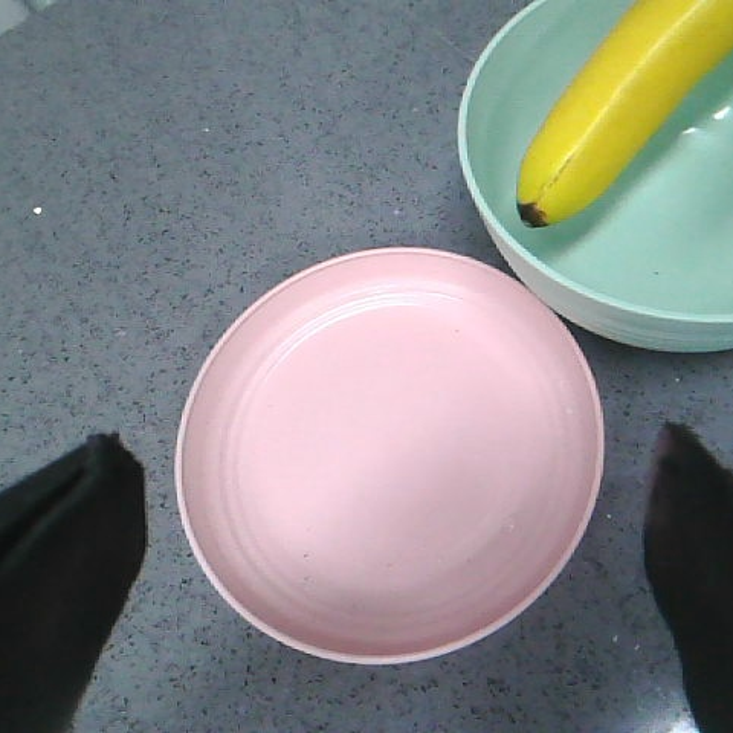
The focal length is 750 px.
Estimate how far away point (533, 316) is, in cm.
36.1
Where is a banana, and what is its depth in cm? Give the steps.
Position in the image: (663, 45)
Edge pixels: (598, 48), (666, 117)
Size in the image = √((666 − 598)² + (117 − 48)²) = 97 px
Actual size ≈ 4.1 cm
Depth = focal length × actual size ÷ size in the image = 750 × 4.1 ÷ 97 = 31.7 cm
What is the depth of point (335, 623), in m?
0.318
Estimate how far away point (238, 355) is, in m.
0.378
